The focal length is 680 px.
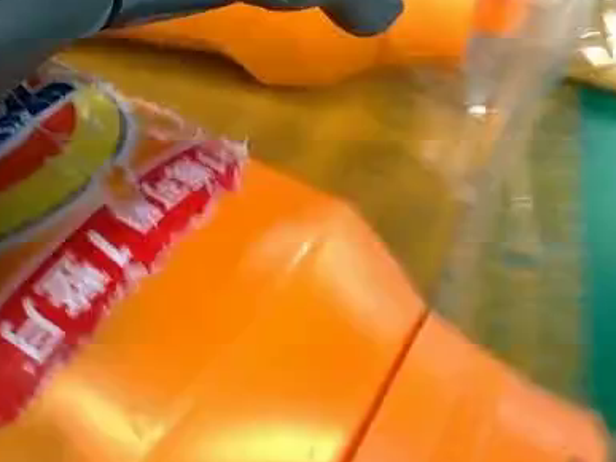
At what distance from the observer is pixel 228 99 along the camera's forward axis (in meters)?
0.187

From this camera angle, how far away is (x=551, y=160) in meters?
0.203

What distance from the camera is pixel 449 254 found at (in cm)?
17.3

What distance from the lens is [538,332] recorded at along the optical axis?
0.167 meters

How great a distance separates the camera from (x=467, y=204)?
7.25 inches

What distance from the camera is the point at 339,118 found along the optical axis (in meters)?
0.192

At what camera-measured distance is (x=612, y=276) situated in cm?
18.3
